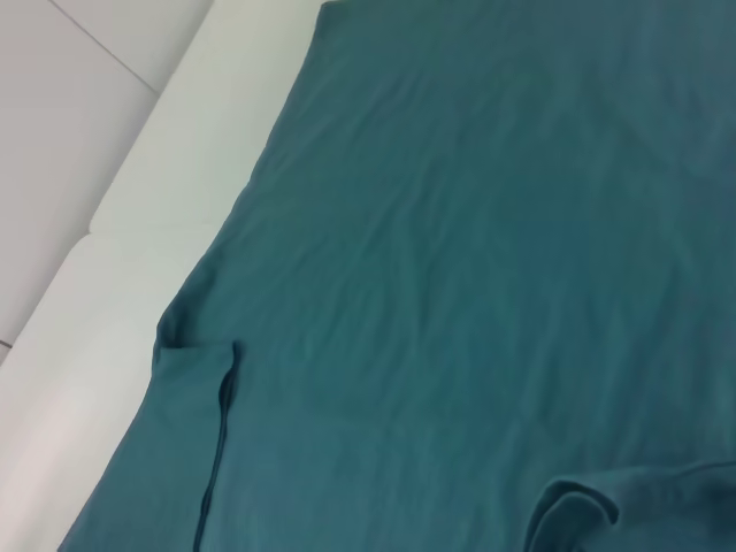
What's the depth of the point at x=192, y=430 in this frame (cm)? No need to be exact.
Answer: roughly 51 centimetres
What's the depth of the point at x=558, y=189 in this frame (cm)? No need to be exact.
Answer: roughly 42 centimetres
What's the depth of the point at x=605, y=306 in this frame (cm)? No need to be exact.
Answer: roughly 36 centimetres
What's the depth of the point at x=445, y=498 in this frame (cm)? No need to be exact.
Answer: roughly 36 centimetres
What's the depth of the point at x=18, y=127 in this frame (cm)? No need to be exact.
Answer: roughly 83 centimetres
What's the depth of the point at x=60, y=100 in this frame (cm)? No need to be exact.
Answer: roughly 87 centimetres
